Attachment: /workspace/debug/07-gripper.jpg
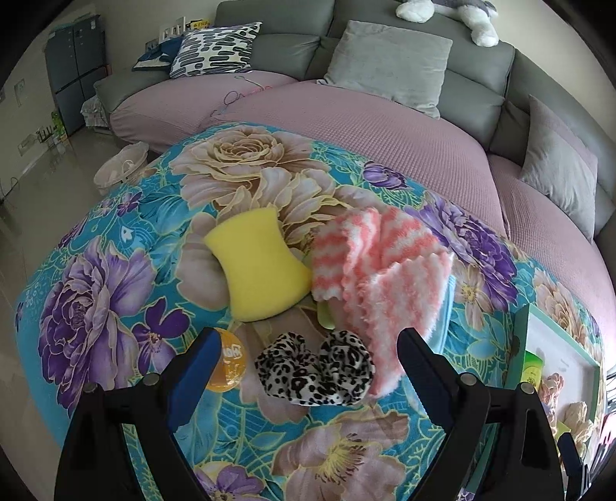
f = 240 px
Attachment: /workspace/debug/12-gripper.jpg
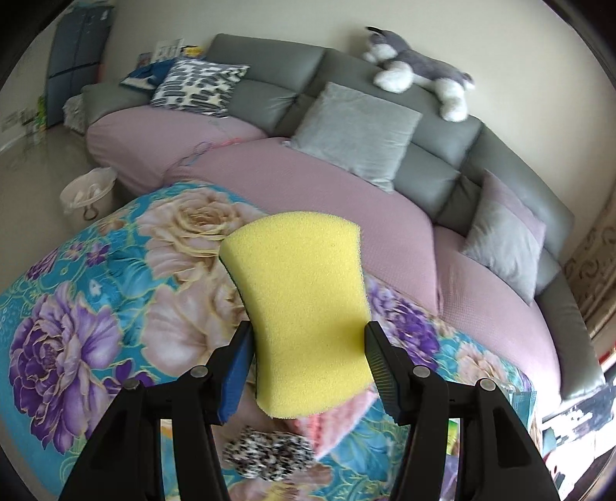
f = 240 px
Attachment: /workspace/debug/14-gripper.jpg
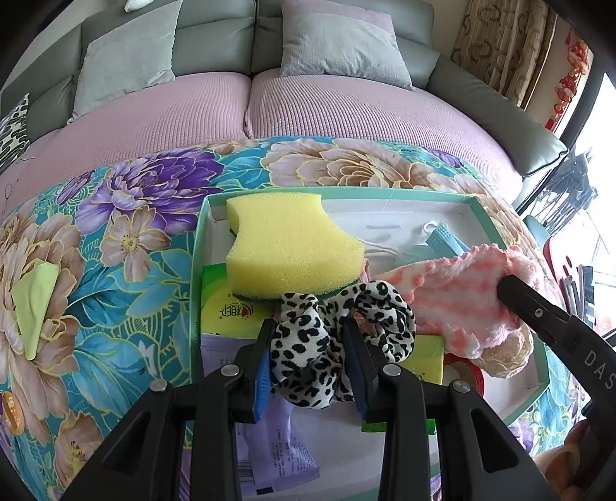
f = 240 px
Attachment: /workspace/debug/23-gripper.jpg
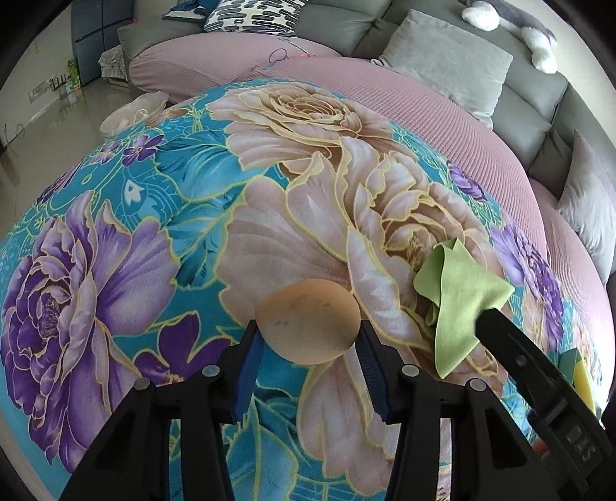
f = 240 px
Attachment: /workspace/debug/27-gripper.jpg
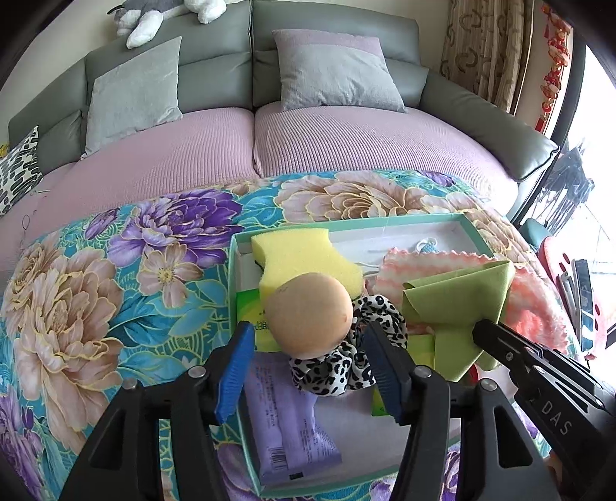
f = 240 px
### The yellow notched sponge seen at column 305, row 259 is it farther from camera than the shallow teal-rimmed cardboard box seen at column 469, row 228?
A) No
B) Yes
A

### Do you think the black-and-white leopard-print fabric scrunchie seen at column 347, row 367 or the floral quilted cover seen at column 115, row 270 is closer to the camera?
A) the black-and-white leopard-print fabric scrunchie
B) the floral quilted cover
A

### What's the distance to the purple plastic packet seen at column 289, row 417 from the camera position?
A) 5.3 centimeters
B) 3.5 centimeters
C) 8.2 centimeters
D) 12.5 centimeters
D

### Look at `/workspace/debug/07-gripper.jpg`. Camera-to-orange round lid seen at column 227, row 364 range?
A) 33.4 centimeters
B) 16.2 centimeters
B

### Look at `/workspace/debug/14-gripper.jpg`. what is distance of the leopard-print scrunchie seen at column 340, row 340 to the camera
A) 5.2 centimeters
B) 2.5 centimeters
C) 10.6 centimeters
C

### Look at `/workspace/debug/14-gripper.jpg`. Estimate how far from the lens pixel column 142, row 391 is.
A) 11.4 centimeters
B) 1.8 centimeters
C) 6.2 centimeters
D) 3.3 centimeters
A

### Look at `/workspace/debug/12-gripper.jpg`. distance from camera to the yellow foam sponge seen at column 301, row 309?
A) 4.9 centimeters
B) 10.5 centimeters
B

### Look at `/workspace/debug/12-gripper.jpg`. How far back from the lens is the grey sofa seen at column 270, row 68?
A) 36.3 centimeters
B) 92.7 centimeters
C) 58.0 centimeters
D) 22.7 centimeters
B

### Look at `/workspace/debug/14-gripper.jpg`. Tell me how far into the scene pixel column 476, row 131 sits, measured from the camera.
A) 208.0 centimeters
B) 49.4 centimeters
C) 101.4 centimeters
B

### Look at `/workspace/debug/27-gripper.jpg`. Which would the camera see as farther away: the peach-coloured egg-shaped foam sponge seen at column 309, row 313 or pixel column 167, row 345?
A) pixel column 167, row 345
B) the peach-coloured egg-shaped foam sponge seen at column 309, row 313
A

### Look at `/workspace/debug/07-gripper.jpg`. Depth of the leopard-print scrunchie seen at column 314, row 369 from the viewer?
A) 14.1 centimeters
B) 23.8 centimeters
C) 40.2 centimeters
A

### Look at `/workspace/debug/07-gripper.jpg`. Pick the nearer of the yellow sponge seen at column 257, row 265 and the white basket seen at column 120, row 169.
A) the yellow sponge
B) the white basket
A

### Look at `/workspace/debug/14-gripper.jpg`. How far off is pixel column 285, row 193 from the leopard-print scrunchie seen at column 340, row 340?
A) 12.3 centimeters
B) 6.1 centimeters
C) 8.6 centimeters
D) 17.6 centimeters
A

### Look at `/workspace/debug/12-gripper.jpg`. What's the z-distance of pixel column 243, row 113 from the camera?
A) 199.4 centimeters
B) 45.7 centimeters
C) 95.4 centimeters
C

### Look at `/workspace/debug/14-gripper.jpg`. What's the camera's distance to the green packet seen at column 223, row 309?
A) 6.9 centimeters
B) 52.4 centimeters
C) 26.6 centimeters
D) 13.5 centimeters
D

